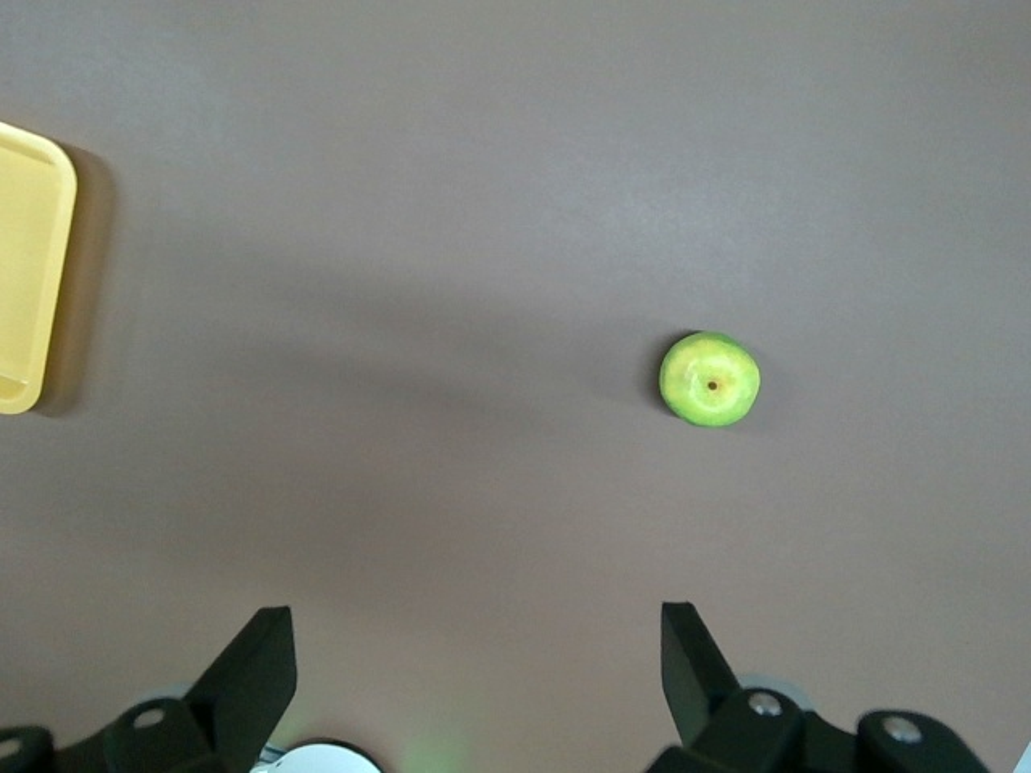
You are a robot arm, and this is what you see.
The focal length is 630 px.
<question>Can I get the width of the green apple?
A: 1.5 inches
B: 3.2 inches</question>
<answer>B</answer>
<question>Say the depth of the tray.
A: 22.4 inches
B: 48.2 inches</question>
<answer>A</answer>
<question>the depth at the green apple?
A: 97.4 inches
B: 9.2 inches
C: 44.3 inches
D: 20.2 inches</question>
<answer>D</answer>
